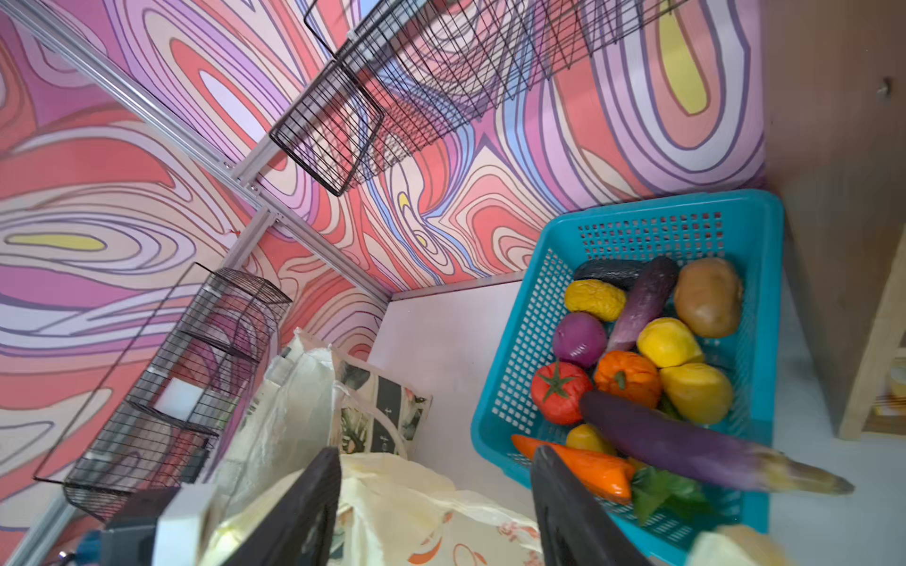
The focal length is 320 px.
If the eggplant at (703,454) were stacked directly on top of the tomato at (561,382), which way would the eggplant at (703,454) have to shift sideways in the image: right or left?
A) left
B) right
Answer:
A)
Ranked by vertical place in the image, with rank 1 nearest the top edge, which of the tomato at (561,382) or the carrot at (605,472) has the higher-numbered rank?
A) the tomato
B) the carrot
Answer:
B)
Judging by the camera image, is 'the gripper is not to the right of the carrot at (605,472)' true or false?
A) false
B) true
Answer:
B)
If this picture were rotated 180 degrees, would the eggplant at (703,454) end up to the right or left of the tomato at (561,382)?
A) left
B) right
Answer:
A)
